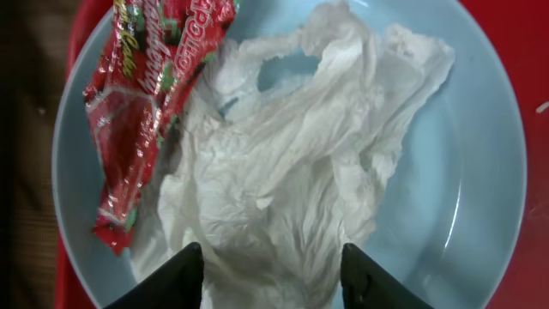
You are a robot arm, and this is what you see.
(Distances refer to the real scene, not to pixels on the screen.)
* **point-to-point distance the spot at (322, 287)–the spot at (163, 105):** 9.4 cm
* **viewer distance to the spot at (87, 164):** 13.2 cm
* **the spot at (137, 281) z-depth:** 13.1 cm
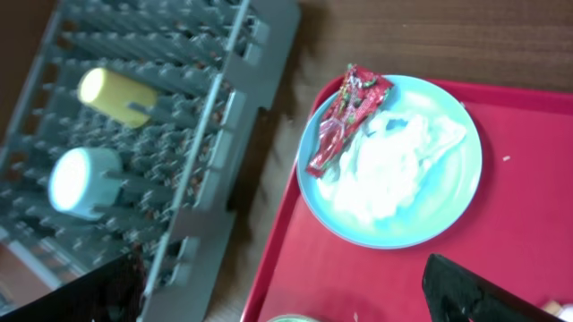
* **point-to-point distance the spot at (505, 241)–the spot at (486, 155):** 8.2 cm
* **viewer distance to the spot at (433, 41):** 33.1 cm
* **the spot at (486, 155) z-depth:** 28.3 cm
